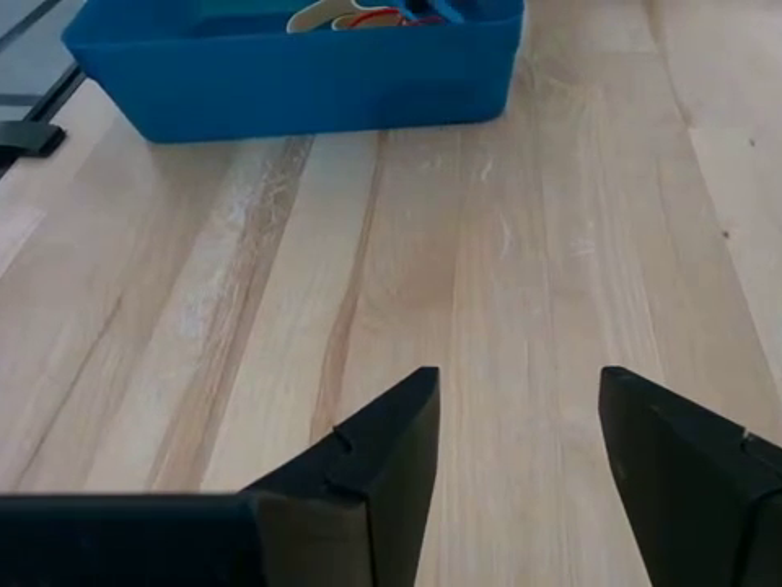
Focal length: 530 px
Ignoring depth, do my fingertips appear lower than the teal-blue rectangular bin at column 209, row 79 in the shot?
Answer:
Yes.
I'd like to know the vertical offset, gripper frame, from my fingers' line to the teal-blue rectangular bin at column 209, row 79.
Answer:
Roughly 6.7 cm up.
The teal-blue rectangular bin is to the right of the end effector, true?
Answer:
No
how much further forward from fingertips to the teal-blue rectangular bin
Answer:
22.0 cm from the fingertips.
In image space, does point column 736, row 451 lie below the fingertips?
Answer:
Yes.
